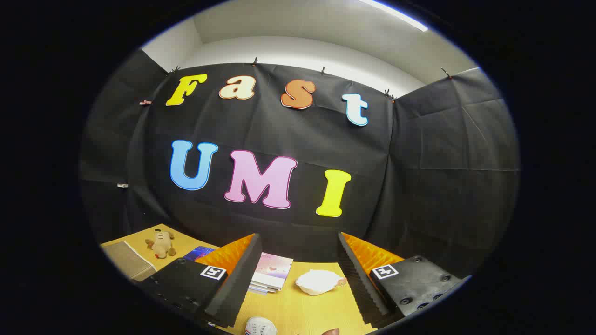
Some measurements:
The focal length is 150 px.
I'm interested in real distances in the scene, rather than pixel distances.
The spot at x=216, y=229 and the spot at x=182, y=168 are 48.2 cm apart.
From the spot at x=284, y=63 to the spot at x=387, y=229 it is 163.4 cm.
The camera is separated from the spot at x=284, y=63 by 89.9 cm.
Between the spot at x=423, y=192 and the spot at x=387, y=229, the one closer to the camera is the spot at x=423, y=192.
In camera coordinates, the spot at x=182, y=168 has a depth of 74.4 cm.
